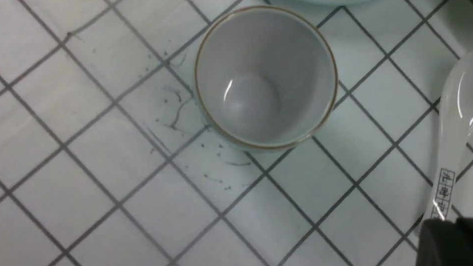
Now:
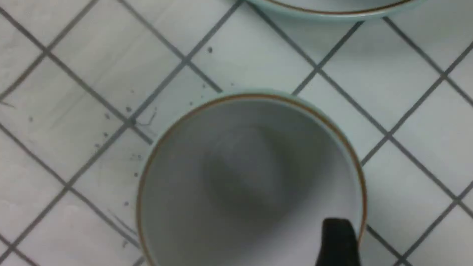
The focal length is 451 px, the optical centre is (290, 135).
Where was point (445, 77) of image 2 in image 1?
[388, 57]
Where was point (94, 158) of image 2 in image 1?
[136, 85]
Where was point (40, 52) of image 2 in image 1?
[107, 6]
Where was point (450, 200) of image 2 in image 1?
[391, 144]
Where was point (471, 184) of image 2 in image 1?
[405, 134]
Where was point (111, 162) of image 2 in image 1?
[148, 90]
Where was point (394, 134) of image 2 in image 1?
[352, 93]
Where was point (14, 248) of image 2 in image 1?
[64, 147]
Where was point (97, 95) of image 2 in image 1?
[145, 40]
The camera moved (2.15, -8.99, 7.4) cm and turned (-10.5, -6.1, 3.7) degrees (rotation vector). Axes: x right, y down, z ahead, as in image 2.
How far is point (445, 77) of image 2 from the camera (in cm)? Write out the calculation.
In image 1: (388, 57)
Lens distortion: small
Without the rotation = (388, 57) rotated by (10.5, 6.1, -3.7) degrees = (438, -44)
Disparity in y = -44 - 77 = -121 px
Pixels from centre = -44 - 135 = -179 px
Depth = (focal length * move down - pixels from centre * move ahead) / disparity = (451 * (-8.99) - (-179) * 7.4) / (-121) = (-4054.49 - (-1324.6)) / (-121) = -2729.89 / (-121) = 22.6 cm
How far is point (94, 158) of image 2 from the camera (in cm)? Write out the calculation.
In image 1: (136, 85)
Lens distortion: small
Without the rotation = (136, 85) rotated by (10.5, 6.1, -3.7) degrees = (178, 10)
Disparity in y = 10 - 158 = -148 px
Pixels from centre = 10 - 135 = -125 px
Depth = (focal length * move down - pixels from centre * move ahead) / disparity = (451 * (-8.99) - (-125) * 7.4) / (-148) = (-4054.49 - (-925)) / (-148) = -3129.49 / (-148) = 21.1 cm
